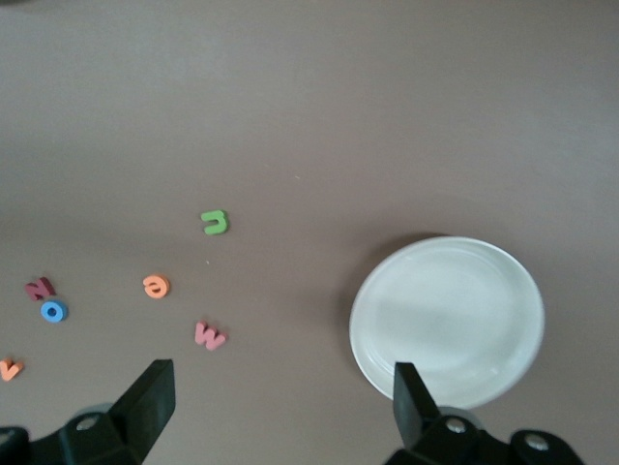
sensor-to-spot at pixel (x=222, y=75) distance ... 36.2 cm.
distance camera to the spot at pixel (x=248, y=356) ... 43.2 cm.
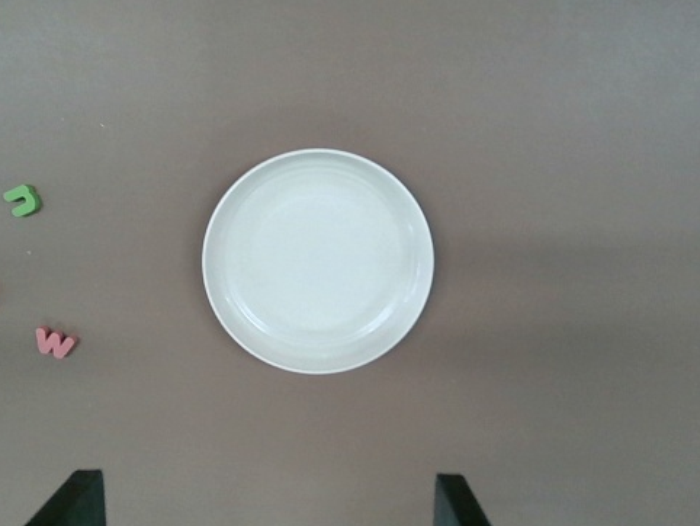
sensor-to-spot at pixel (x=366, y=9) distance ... 46.0 cm.
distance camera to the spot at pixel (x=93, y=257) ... 49.1 cm.
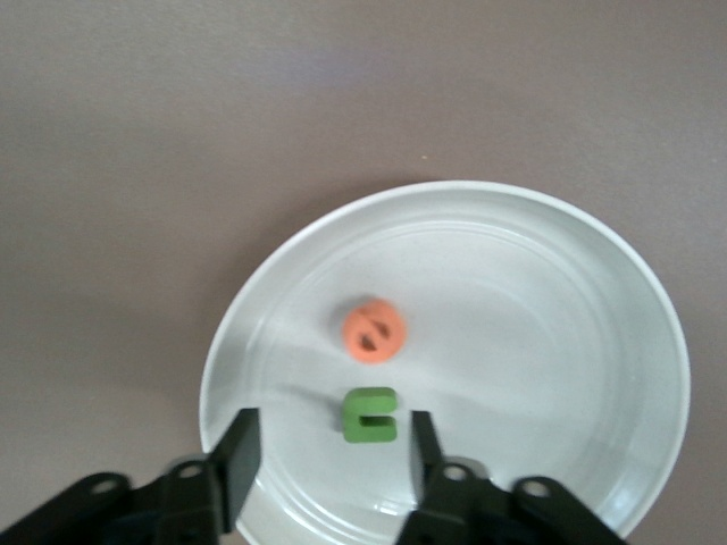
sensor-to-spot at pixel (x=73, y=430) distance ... 20.1 cm.
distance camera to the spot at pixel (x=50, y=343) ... 19.1 cm.
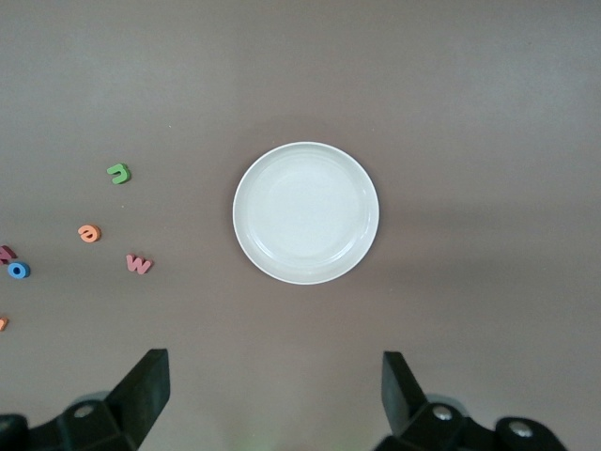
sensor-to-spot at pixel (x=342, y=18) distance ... 45.3 cm.
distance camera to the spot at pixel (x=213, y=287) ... 54.6 cm.
